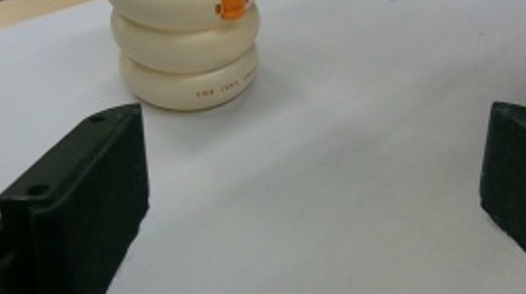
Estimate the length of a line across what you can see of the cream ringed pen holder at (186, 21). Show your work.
Real size ≈ 9.8 cm
Edges: (111, 20), (259, 20)
Size in the image = 259 - 111 = 148 px
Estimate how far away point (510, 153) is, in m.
0.088
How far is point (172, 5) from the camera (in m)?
0.264
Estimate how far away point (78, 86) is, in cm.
33.8
